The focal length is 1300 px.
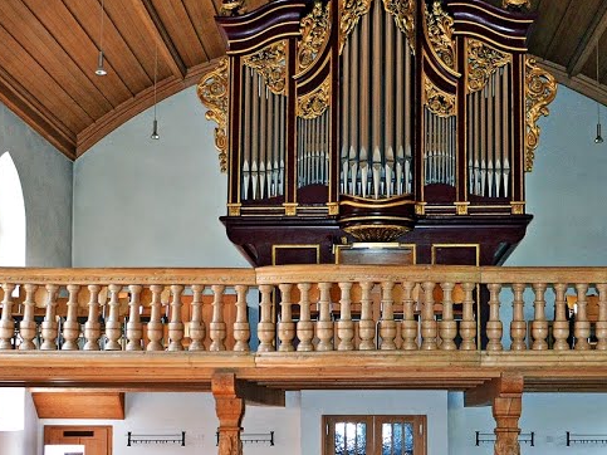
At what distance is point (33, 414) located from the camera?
17528 millimetres

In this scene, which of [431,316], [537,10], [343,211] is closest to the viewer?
[431,316]

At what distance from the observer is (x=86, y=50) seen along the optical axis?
16081 mm

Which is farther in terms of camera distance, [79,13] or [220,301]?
[79,13]

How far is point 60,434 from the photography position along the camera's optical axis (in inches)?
721

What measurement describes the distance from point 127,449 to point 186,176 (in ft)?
13.4

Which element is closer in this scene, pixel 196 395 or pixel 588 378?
pixel 588 378

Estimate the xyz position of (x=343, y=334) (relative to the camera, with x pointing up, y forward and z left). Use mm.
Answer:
(-949, 11425, -355)

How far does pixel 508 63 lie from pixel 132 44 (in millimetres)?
4982

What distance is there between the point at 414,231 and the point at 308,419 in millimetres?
5509

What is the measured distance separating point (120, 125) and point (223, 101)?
4.47m

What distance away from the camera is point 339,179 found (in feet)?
46.4

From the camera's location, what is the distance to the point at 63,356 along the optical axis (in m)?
11.6

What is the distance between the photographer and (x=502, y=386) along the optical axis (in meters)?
11.9

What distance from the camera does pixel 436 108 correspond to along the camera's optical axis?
47.8ft

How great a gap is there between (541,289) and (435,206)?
273cm

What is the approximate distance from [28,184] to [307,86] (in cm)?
426

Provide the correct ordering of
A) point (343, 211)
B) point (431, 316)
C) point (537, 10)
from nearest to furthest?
point (431, 316) < point (343, 211) < point (537, 10)

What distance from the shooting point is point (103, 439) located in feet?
61.5

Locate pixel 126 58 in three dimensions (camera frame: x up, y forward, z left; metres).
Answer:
(2.22, 17.18, 2.33)

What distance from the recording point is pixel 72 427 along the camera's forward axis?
61.0 ft

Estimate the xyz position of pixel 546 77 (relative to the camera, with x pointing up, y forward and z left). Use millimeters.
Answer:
(1697, 14677, -2743)

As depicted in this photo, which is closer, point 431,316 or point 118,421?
point 431,316
